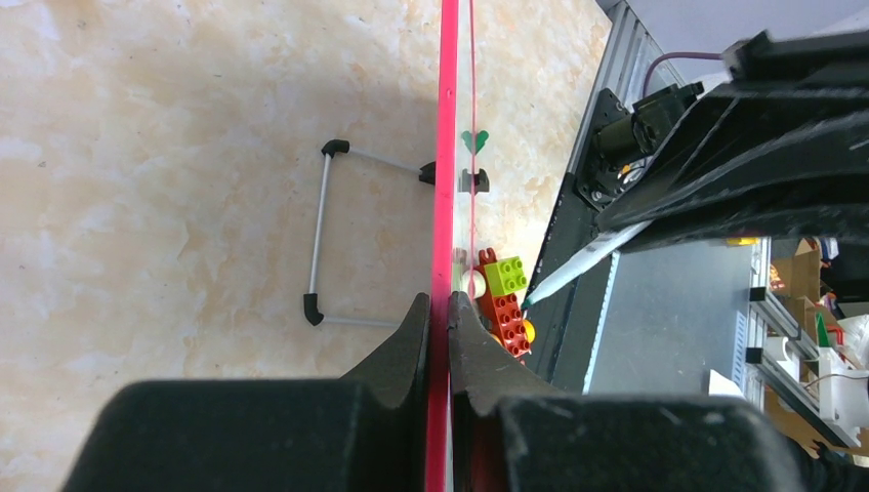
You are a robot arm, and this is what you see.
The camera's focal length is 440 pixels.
the marker at <611, 240> left or right of hand:
right
fingertips to the marker at <611, 240> along approach axis:
2.4 inches
